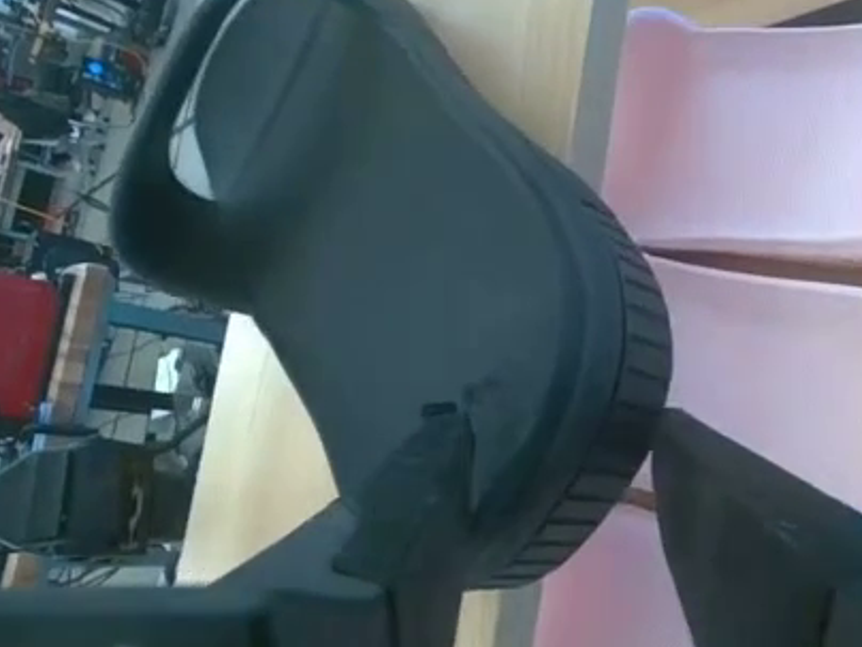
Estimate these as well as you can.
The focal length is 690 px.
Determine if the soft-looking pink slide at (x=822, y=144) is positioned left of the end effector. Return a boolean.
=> False
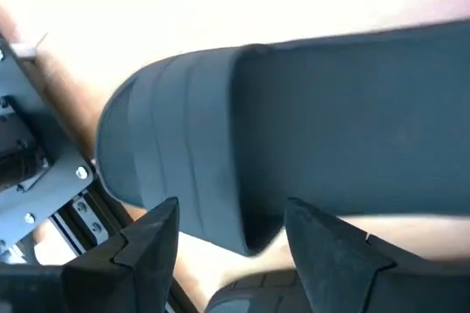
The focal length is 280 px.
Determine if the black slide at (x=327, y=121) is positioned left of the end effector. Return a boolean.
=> False
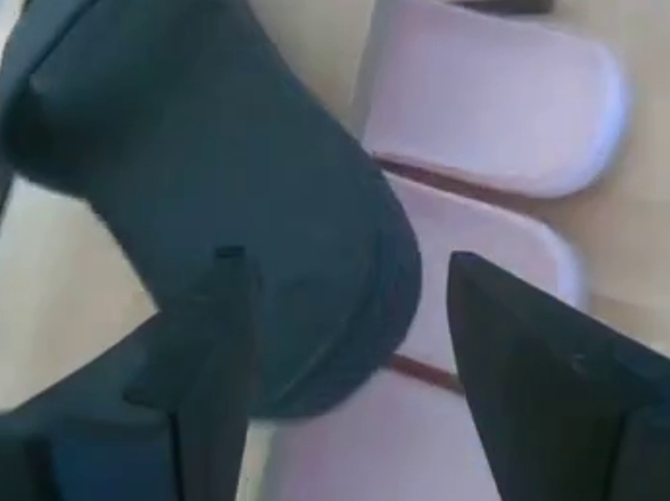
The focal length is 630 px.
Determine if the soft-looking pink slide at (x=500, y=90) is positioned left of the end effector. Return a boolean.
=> False
